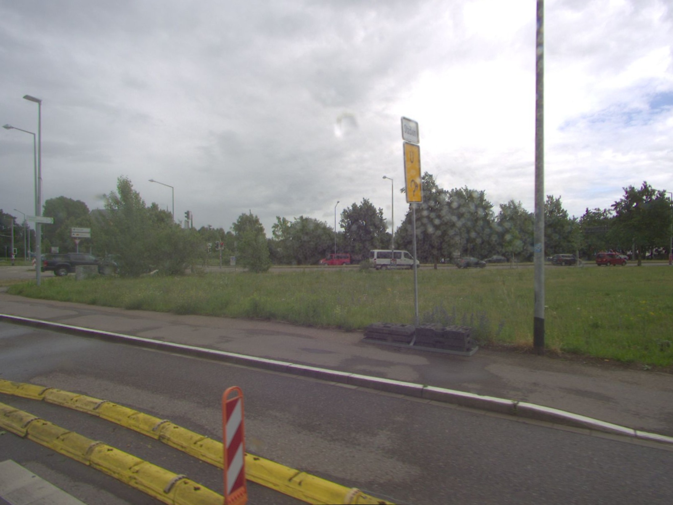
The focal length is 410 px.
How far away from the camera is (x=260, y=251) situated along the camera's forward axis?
32687 millimetres

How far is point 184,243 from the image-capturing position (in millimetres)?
27536

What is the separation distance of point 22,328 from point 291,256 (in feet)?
207

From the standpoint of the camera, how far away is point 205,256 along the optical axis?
29.7 meters

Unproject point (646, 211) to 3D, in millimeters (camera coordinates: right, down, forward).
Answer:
(39405, -4964, 50797)

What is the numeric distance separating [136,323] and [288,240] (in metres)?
60.7

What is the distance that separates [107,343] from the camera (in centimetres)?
788

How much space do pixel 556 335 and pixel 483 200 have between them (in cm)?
7155

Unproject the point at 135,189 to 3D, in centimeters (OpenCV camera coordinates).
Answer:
(-1251, -376, 2642)

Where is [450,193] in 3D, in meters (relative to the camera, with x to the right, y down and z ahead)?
(12.61, -6.29, 45.34)

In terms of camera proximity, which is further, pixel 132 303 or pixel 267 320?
pixel 132 303

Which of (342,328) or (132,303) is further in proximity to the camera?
(132,303)

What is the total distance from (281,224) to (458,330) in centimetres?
6525

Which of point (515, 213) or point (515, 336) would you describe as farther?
point (515, 213)

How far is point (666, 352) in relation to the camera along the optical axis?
5.81m

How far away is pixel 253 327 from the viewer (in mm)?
8567

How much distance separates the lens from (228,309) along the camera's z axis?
410 inches

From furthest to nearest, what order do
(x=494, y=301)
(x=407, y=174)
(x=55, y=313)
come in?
(x=494, y=301), (x=55, y=313), (x=407, y=174)

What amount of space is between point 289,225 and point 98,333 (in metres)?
62.7

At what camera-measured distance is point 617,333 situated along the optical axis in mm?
6837

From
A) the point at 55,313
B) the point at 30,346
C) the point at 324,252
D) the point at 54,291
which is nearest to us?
the point at 30,346

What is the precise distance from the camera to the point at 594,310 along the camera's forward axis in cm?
1020

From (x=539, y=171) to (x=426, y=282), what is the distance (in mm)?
17926
